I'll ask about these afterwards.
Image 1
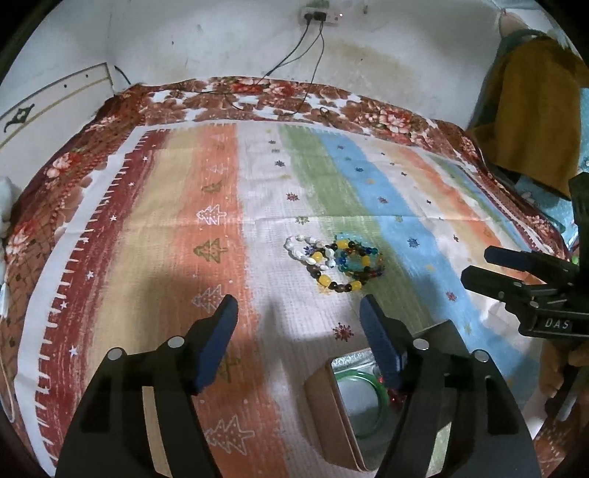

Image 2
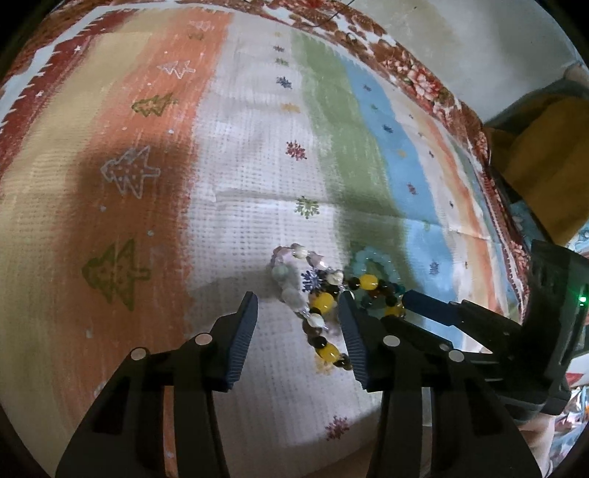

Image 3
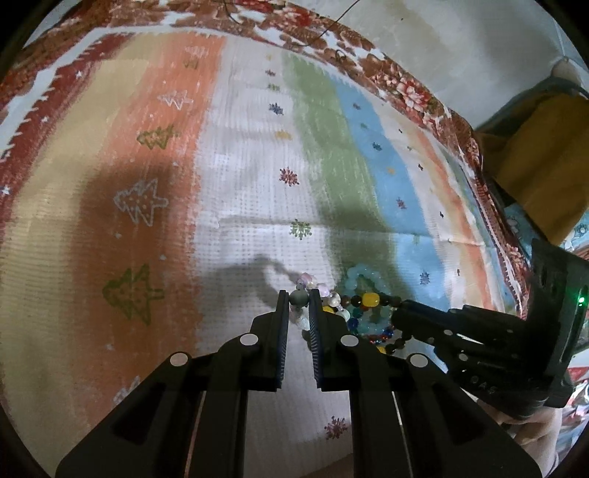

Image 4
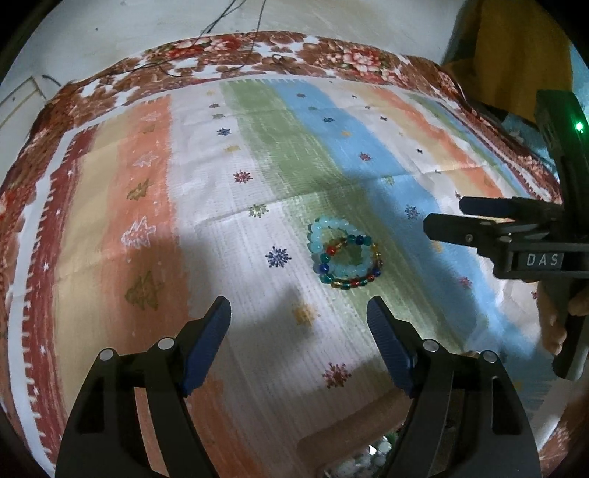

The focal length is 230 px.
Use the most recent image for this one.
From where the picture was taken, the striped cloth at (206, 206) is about 0.230 meters away.
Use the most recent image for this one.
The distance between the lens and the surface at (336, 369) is 0.163 meters.
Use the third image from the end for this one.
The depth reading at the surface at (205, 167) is 0.143 meters.
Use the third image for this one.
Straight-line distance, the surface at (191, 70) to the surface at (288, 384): 0.364 meters.
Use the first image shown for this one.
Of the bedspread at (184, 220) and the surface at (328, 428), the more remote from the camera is the bedspread at (184, 220).
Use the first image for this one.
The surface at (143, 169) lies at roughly 0.358 meters from the camera.
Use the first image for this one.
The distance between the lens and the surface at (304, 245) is 0.307 meters.
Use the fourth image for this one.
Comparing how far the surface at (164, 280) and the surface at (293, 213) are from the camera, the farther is the surface at (293, 213).
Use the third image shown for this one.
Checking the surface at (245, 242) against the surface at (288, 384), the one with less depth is the surface at (288, 384).
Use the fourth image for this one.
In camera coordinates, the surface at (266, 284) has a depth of 0.195 meters.
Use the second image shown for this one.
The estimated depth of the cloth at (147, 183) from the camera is 0.118 meters.
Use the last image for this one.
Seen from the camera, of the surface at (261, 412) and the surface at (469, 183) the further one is the surface at (469, 183).
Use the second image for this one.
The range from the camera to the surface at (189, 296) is 0.115 meters.
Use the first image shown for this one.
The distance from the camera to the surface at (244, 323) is 0.210 meters.
